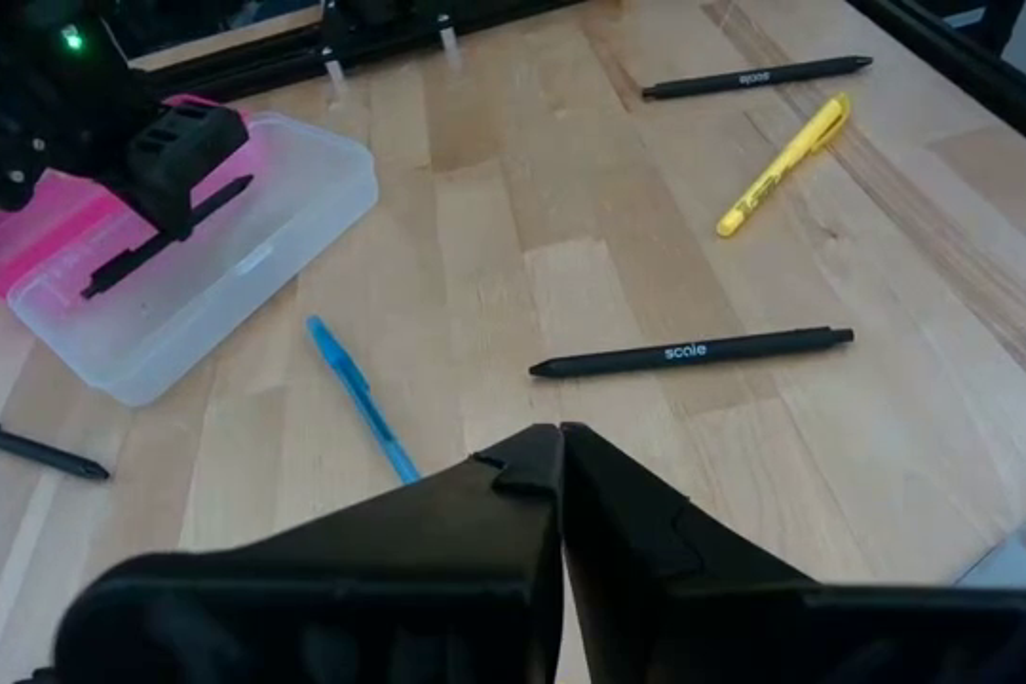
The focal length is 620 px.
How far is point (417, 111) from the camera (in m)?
0.487
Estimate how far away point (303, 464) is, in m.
0.300
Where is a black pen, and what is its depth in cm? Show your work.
Location: (816, 339)
Edges: (530, 372), (851, 335)
Span in the image = sqrt((851 - 530)^2 + (372 - 335)^2) = 323 px
Physical span ≈ 14.5 cm
Distance = focal length * physical span / span in the image = 620 * 14.5 / 323 = 27.8 cm
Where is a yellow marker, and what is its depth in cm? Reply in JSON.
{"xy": [829, 120], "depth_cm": 36.1}
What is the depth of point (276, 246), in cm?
36.6
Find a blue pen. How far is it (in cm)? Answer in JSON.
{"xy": [331, 350], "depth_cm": 33.5}
